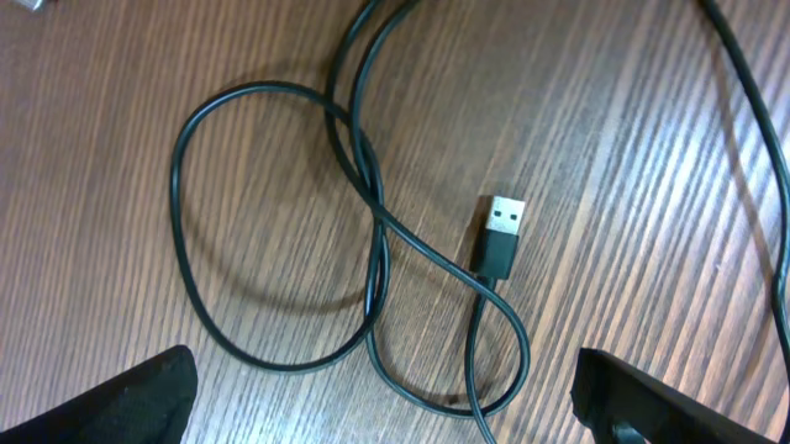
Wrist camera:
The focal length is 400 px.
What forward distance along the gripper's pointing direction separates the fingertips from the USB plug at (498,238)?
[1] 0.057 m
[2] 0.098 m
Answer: 1
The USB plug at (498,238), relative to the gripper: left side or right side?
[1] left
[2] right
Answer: 2
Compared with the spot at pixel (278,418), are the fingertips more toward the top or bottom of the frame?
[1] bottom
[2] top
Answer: 2
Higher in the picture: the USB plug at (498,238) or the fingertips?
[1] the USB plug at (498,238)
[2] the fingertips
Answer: 1
